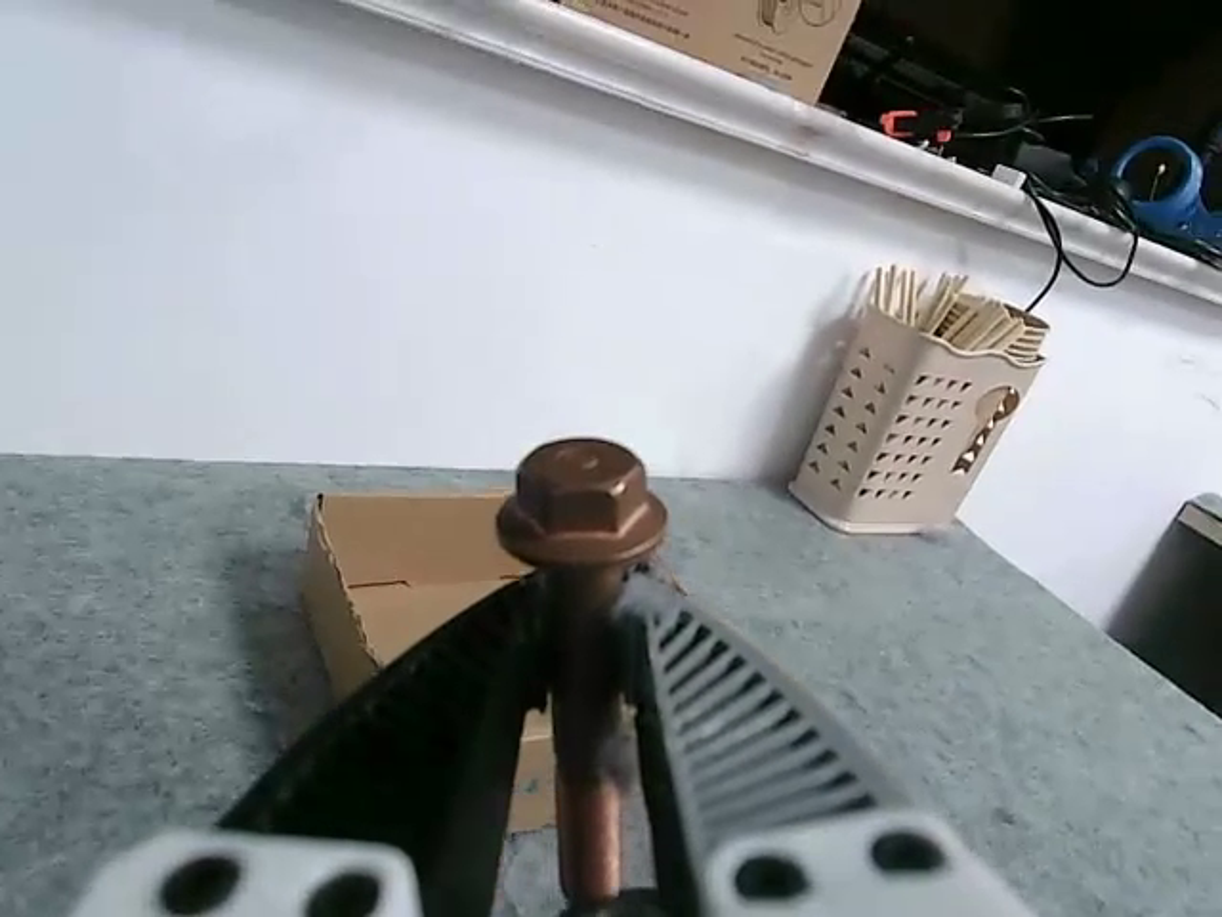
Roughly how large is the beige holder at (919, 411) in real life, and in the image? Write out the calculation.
Real size ≈ 15.0 cm
Edge pixels: (871, 532), (950, 344)
Apparent size = sqrt((950 - 871)^2 + (532 - 344)^2) = 204 px
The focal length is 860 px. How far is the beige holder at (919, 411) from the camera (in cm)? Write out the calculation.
Depth = focal length * real size / apparent size = 860 * 15.0 / 204 = 63.2 cm
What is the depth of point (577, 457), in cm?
10.6
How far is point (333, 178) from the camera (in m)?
0.42
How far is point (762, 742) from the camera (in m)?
0.09
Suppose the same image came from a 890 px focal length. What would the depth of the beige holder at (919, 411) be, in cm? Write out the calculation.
Depth = focal length * real size / apparent size = 890 * 15.0 / 204 = 65.4 cm
